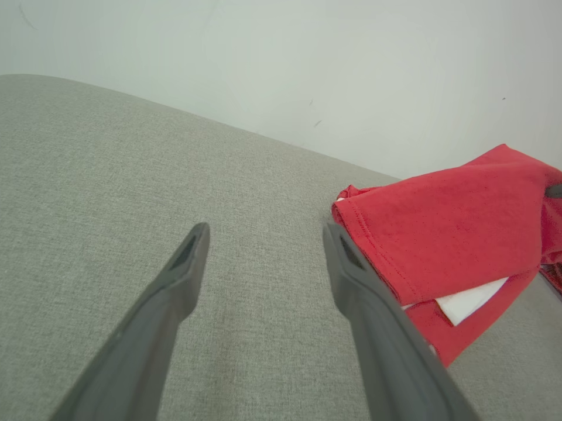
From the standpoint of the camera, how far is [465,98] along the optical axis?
632 millimetres

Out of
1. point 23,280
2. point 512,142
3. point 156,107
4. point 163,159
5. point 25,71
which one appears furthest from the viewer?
point 512,142

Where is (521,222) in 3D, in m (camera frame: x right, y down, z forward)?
(0.208, 0.010, 0.253)

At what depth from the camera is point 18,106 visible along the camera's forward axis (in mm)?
269

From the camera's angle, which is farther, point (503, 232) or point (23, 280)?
point (503, 232)

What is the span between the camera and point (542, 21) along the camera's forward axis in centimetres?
55.3

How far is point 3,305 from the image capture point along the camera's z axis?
0.137 metres

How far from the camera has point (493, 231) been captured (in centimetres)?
25.3

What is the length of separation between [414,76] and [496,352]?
1.738ft

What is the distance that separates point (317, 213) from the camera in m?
0.295

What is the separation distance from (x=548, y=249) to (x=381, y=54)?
450 millimetres

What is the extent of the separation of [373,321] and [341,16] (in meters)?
0.586

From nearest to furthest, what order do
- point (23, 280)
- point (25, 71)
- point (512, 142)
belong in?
point (23, 280)
point (25, 71)
point (512, 142)

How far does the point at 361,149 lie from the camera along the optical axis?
676 millimetres

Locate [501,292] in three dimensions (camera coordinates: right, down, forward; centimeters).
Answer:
(18.5, 6.9, 24.8)

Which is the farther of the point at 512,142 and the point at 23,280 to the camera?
the point at 512,142

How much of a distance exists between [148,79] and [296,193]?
0.420 metres

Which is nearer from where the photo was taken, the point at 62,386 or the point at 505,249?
the point at 62,386

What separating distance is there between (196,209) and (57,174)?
113mm

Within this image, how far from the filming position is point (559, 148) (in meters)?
0.741

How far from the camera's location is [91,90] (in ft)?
1.158

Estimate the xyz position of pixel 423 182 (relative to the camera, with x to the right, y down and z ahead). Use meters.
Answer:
(0.132, -0.026, 0.273)

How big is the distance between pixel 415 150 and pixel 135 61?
63.7 cm
